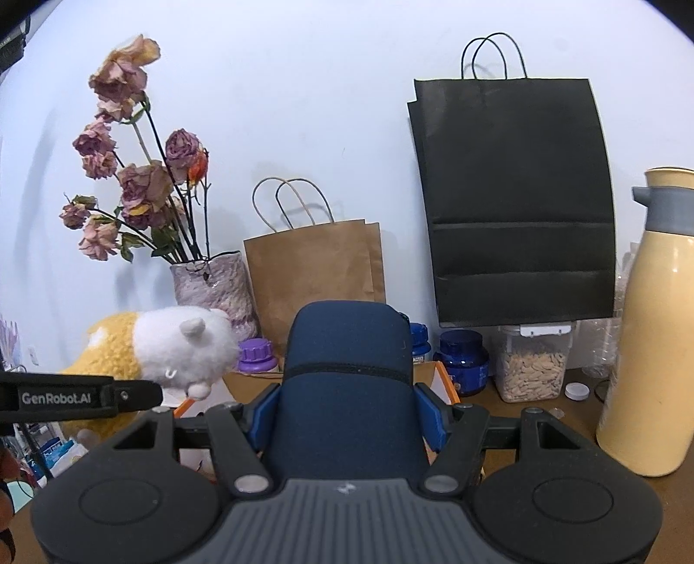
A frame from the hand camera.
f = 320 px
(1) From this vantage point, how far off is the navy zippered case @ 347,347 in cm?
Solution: About 14.1cm.
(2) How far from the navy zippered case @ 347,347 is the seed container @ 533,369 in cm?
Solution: About 35.4cm.
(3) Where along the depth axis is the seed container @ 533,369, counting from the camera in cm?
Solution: About 38.2cm.
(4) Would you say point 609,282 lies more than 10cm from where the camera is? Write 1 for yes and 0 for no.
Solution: 1
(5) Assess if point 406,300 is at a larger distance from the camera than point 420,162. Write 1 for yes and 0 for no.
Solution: 1
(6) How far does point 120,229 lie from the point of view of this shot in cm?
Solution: About 46.0cm.
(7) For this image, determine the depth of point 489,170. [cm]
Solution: About 33.2cm.
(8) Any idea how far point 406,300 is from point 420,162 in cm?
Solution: About 21.5cm.
